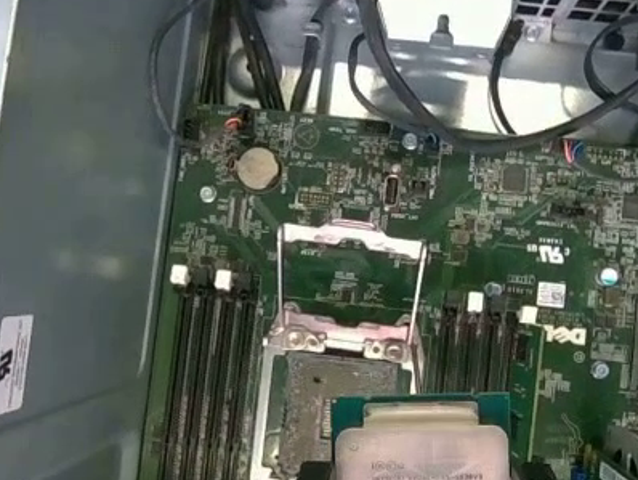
From where this photo was taken, how far away is the cpu cover at column 351, row 268 in cm? Digits only.
Answer:
30.4
Please tell me whether point column 231, row 257 or point column 10, row 406 is farther from the camera.
Answer:
point column 231, row 257
Point column 613, row 475 — depth in cm? Digits only.
Answer:
24.3
Along the viewing direction, how far away is point column 481, row 222 in cm? Digits only.
Answer:
29.8
The cpu cover at column 351, row 268 is how far from point column 231, row 257 in cm? Digits only.
Answer:
5.8
Between point column 215, row 106 and point column 209, row 445, what's the distance in cm? Digits only.
Answer:
16.2
